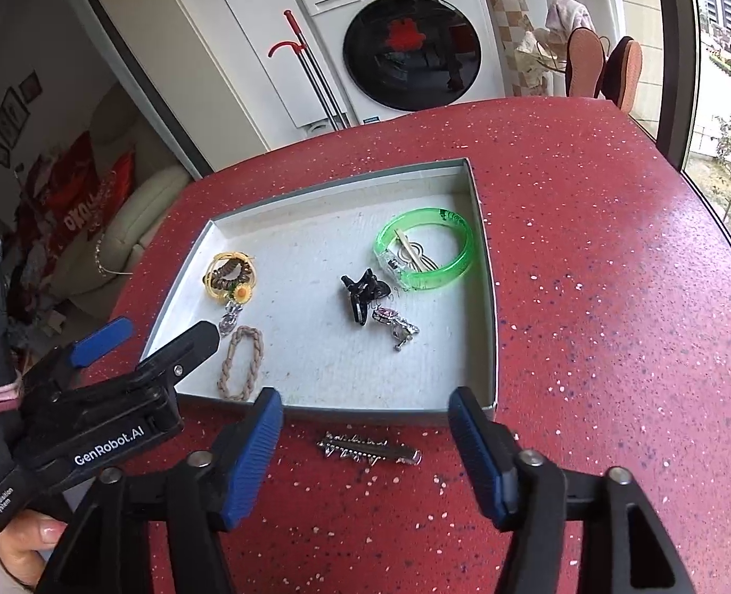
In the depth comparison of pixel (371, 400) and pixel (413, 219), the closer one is pixel (371, 400).
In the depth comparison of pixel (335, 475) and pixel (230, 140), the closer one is pixel (335, 475).
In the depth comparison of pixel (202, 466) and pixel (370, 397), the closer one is pixel (202, 466).
